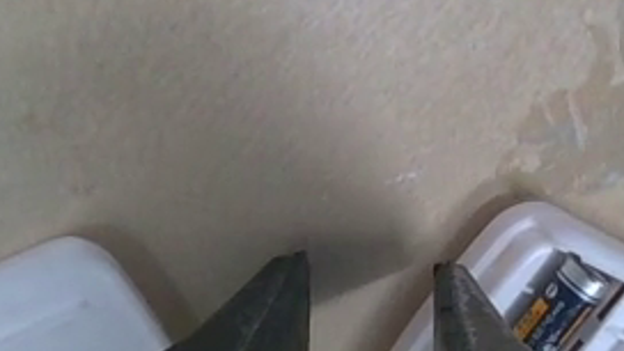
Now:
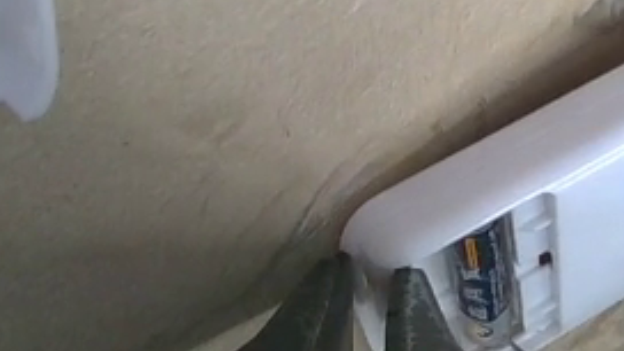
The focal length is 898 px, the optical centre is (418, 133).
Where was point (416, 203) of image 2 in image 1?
out of view
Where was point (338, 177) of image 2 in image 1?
out of view
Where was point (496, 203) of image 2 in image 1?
out of view
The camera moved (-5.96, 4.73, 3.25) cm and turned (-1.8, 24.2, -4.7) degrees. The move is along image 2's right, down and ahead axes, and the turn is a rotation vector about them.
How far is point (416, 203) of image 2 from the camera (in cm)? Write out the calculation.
In image 1: out of view, so can't triangulate
Depth ≈ 14.2 cm
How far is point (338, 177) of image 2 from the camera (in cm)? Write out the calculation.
In image 1: out of view, so can't triangulate
Depth ≈ 14.2 cm
